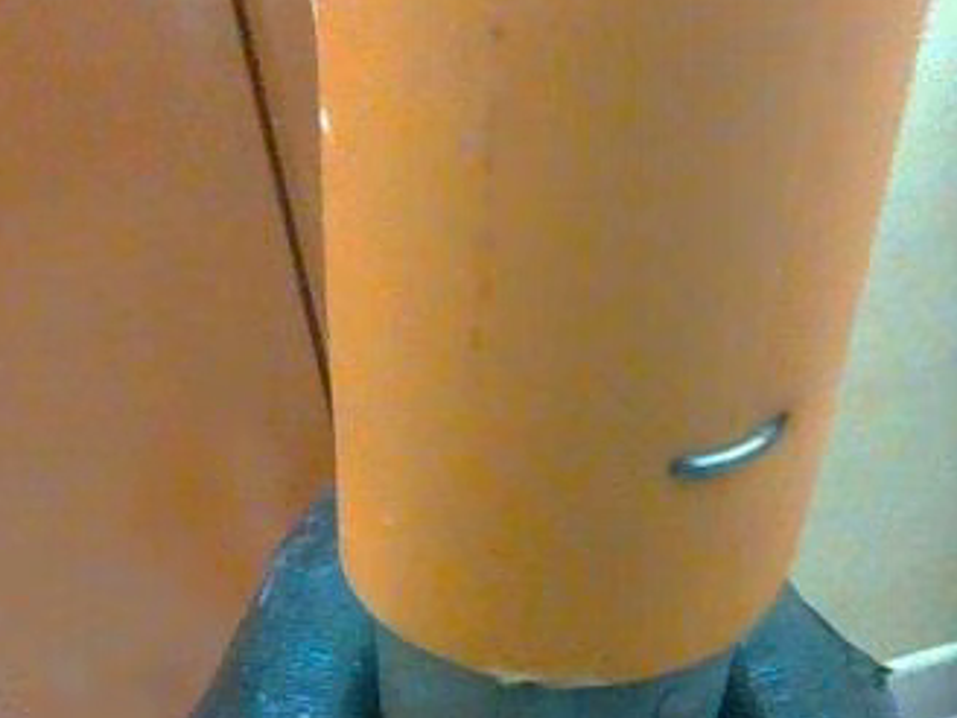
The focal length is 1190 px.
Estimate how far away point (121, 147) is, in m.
0.640
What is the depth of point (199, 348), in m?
0.720
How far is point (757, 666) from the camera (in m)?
0.071
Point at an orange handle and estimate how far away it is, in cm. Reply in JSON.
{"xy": [620, 27], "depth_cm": 5.0}
